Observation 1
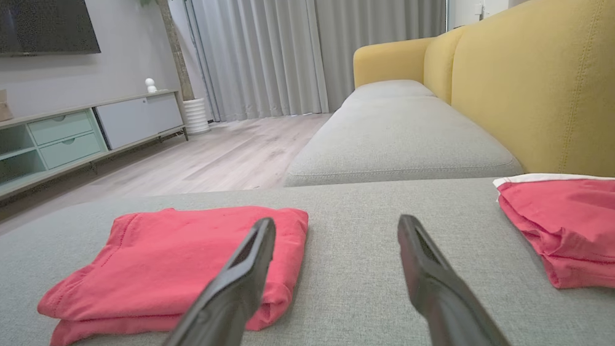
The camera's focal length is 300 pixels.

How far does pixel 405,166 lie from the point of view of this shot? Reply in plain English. That's 65 centimetres.
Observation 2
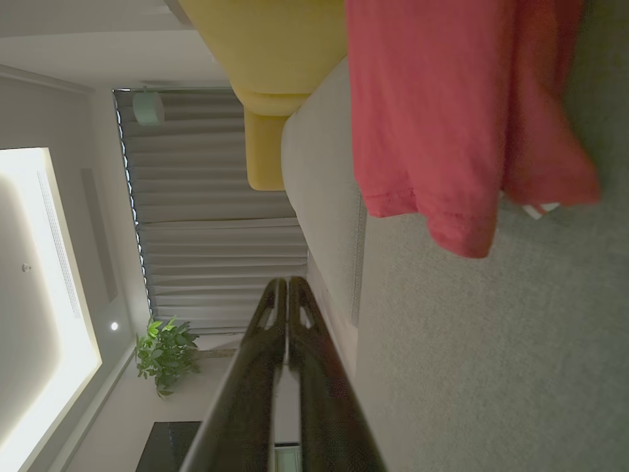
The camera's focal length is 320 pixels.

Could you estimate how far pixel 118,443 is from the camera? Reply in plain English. The camera is 255 centimetres from pixel 118,443.
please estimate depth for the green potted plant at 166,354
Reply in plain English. Roughly 316 centimetres from the viewpoint.
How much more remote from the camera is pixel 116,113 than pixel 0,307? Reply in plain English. Approximately 105 centimetres.
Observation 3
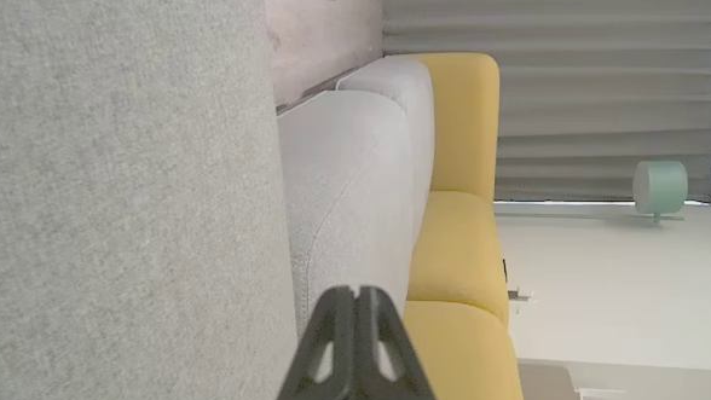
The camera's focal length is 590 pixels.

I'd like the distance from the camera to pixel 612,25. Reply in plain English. Looks like 339 centimetres.
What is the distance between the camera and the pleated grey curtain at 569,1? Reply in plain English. Somewhere near 339 centimetres.
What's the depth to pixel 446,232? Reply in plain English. I'd estimate 227 centimetres.
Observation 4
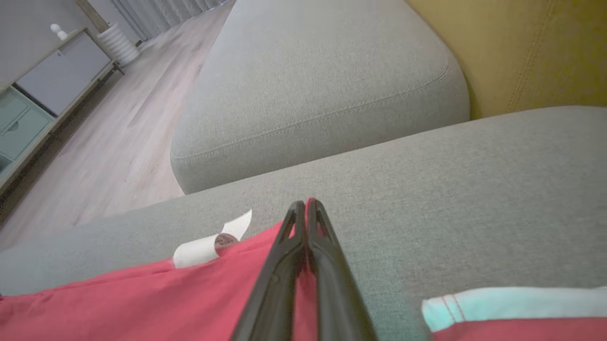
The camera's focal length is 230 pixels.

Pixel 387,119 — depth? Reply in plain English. Looks like 35 centimetres.
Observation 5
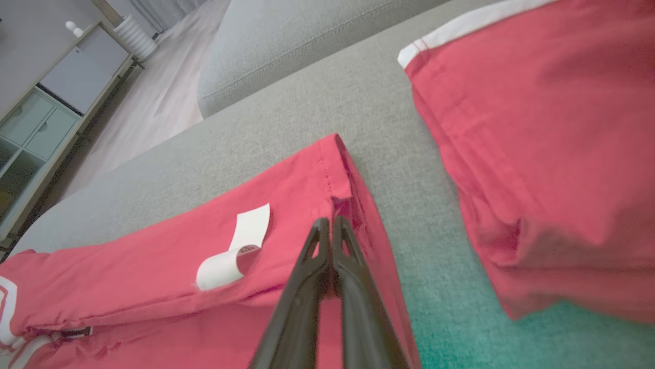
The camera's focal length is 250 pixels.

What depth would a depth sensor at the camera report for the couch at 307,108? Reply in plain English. I'd say 23 centimetres.
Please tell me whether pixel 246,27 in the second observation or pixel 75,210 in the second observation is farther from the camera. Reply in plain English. Pixel 75,210 in the second observation is deeper.
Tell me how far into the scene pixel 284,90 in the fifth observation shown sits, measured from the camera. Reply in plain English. Pixel 284,90 in the fifth observation shown sits about 27 centimetres away.
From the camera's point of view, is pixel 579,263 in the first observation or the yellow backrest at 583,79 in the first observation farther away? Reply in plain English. Probably the yellow backrest at 583,79 in the first observation.
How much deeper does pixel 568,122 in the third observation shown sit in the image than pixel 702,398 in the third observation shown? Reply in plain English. About 165 centimetres.
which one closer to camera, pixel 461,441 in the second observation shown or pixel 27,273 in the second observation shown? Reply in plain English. It's pixel 461,441 in the second observation shown.
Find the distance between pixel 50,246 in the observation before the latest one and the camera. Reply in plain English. That's 34 centimetres.
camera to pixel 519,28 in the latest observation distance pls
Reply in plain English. Somewhere near 12 centimetres.
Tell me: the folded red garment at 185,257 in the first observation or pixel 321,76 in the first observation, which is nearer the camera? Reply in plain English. Going with the folded red garment at 185,257 in the first observation.
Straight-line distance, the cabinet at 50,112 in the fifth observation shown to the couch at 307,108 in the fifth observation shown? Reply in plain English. That's roughly 243 centimetres.
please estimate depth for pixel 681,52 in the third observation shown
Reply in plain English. I'd say 338 centimetres.
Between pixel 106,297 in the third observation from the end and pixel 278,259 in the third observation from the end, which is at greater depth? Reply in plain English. That's pixel 278,259 in the third observation from the end.
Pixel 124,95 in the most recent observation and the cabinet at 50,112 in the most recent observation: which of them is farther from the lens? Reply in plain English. That would be pixel 124,95 in the most recent observation.
